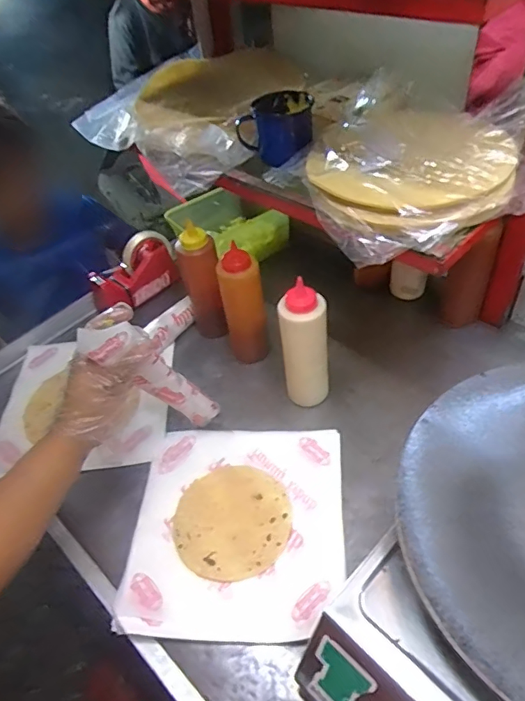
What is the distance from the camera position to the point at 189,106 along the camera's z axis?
0.769 m

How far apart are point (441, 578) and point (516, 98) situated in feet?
1.664

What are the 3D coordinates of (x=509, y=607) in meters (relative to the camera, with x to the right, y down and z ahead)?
(0.192, 0.200, 0.390)

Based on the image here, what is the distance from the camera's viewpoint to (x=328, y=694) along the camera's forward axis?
1.454ft

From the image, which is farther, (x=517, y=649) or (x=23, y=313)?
(x=23, y=313)

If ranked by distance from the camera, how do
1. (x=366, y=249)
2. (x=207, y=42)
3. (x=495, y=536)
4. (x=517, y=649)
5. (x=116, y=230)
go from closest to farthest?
(x=517, y=649)
(x=495, y=536)
(x=366, y=249)
(x=207, y=42)
(x=116, y=230)

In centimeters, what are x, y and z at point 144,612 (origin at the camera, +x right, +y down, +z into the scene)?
(-12.9, 28.6, 54.6)

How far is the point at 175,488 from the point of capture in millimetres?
663

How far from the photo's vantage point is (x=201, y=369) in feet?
2.711

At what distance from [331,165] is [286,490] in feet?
1.285

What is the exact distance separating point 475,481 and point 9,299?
103.4 cm

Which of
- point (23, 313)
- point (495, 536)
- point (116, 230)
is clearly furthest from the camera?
point (23, 313)

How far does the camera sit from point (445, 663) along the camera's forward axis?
1.327ft

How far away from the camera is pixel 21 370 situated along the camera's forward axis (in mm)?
848

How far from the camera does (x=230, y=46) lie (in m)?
0.846

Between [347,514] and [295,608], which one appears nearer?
[295,608]

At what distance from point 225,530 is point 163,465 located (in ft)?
0.434

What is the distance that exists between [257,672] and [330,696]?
3.96 inches

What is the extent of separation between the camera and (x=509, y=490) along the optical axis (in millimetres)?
457

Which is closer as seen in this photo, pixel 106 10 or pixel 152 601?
pixel 152 601

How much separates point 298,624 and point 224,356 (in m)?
0.424

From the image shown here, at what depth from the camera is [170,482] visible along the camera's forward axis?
67.0 cm

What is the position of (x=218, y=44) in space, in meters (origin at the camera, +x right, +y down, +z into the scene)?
(-0.073, -0.512, 0.839)
